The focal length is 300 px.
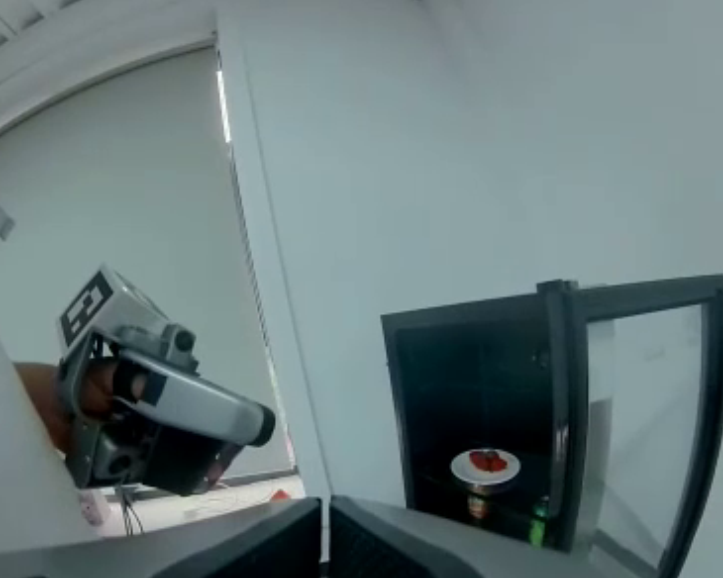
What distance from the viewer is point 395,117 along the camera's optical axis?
1071 millimetres

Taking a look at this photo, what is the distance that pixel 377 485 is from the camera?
0.913m

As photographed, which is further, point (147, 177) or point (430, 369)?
point (147, 177)

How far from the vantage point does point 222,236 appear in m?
1.036

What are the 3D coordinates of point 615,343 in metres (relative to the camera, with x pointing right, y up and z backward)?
(0.321, -0.052, -0.318)

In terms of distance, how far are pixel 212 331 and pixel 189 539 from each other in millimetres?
1049

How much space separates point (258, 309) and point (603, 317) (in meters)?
0.934

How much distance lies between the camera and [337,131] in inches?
40.74

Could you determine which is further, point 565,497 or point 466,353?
point 466,353

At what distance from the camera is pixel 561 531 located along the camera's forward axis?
292 millimetres

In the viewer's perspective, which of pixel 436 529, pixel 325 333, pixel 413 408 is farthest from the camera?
pixel 325 333

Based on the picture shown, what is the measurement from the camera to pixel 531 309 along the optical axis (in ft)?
1.218

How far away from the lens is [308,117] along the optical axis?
1029 mm

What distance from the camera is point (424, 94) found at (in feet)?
3.623

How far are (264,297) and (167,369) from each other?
82.0 cm

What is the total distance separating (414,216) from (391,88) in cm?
53.1

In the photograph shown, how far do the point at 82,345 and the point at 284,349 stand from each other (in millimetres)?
794

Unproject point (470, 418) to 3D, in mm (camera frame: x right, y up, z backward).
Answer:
(270, -303, -659)

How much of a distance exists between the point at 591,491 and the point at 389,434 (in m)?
0.711

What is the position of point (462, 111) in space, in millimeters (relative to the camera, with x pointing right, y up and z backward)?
(386, 689, -1101)

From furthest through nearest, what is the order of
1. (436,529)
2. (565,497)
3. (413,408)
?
(413,408) → (565,497) → (436,529)

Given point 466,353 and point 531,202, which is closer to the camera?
point 466,353

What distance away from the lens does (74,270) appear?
0.932 metres
